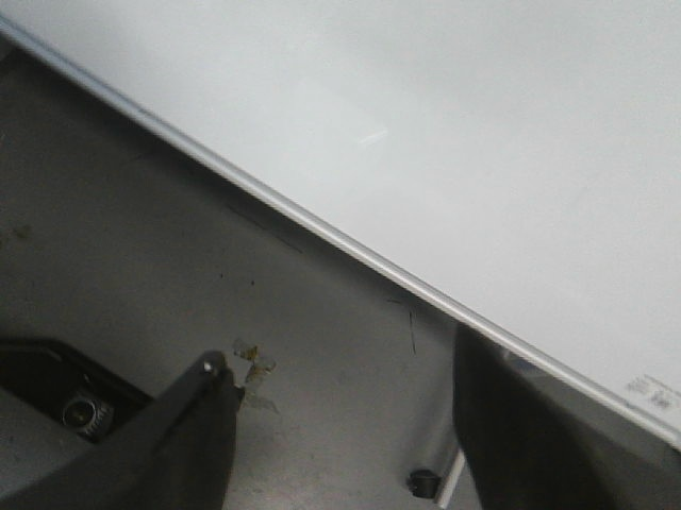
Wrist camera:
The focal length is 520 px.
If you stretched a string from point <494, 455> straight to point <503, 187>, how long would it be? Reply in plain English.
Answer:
Approximately 331 millimeters.
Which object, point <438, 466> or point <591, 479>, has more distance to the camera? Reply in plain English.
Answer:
The more distant is point <438, 466>.
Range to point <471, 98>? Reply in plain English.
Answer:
It's roughly 367 millimeters from the lens.
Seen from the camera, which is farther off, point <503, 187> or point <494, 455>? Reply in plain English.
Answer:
Point <503, 187>, by depth.
